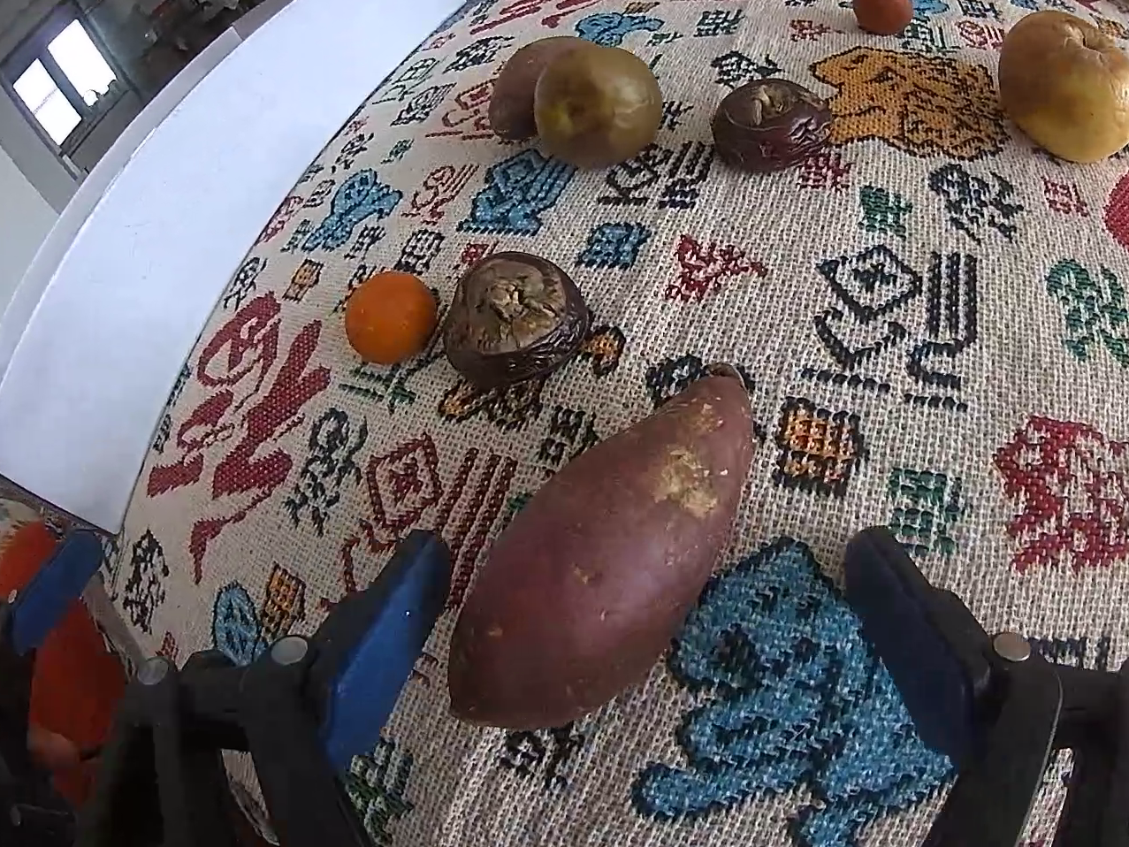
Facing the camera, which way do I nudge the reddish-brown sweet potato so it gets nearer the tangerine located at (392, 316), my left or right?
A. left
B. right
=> B
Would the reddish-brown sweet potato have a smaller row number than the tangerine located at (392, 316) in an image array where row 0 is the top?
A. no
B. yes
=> A
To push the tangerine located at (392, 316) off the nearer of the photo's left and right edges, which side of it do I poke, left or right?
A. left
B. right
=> B
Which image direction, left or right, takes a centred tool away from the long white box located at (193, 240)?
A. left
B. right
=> B
